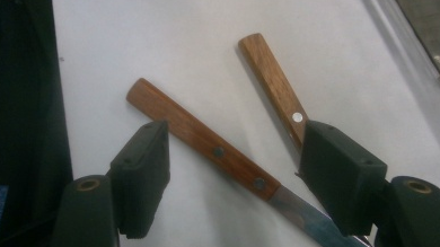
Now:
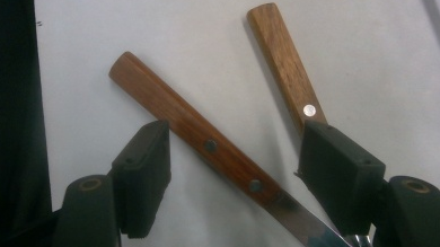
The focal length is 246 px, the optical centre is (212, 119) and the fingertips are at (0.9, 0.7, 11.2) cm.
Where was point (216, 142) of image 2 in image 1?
[223, 148]
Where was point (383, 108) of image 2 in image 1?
[356, 112]
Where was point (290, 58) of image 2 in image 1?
[277, 76]
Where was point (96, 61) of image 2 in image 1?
[113, 87]
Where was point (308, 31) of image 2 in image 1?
[289, 54]
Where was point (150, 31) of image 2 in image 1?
[158, 60]
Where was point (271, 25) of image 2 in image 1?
[259, 50]
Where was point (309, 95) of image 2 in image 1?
[296, 105]
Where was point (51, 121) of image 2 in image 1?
[74, 141]
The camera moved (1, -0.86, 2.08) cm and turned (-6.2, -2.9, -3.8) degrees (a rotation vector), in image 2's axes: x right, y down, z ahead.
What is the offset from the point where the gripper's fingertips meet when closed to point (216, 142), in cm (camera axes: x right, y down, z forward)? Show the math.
Match in image 1: (223, 148)
Lens distortion: small
Corrected for the turn = (223, 148) rotated by (6.2, 2.9, 3.8) degrees = (234, 122)
Shift in y = 122 − 142 = -20 px
Pixels from centre = 122 − 119 = 3 px
Depth = (focal length × move down − pixels from centre × move ahead) ÷ shift = (246 × (-0.86) − 3 × 2.08) ÷ (-20) = (-211.56 − 6.24) ÷ (-20) = -217.8 ÷ (-20) = 10.9 cm
Right of the camera = (x − centre x) × depth ÷ focal length = (216 − 212) × 10.9 ÷ 246 = 0.2 cm
Down from the camera = (y − centre y) × depth ÷ focal length = (142 − 119) × 10.9 ÷ 246 = 1.0 cm
From the fingertips = (right, down, depth) − fingertips = (0.2, 1.0, 10.9) − (0.9, 0.7, 11.2) = (-0.7, 0.3, -0.3) cm
If I closed now, would that point be between the fingertips? yes
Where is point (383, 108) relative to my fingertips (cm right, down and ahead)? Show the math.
Match in image 1: (356, 112)
Lens distortion: small
Corrected for the turn = (356, 112) rotated by (6.2, 2.9, 3.8) degrees = (375, 95)
Shift in y = 95 − 108 = -13 px
Pixels from centre = 95 − 119 = -24 px
Depth = (focal length × move down − pixels from centre × move ahead) ÷ shift = (246 × (-0.86) − (-24) × 2.08) ÷ (-13) = (-211.56 − (-49.92)) ÷ (-13) = -161.64 ÷ (-13) = 12.4 cm
Right of the camera = (x − centre x) × depth ÷ focal length = (383 − 212) × 12.4 ÷ 246 = 8.6 cm
Down from the camera = (y − centre y) × depth ÷ focal length = (108 − 119) × 12.4 ÷ 246 = -0.6 cm
From the fingertips = (right, down, depth) − fingertips = (8.6, -0.6, 12.4) − (0.9, 0.7, 11.2) = (7.7, -1.3, 1.2) cm
If I closed now, would that point be between the fingertips? no
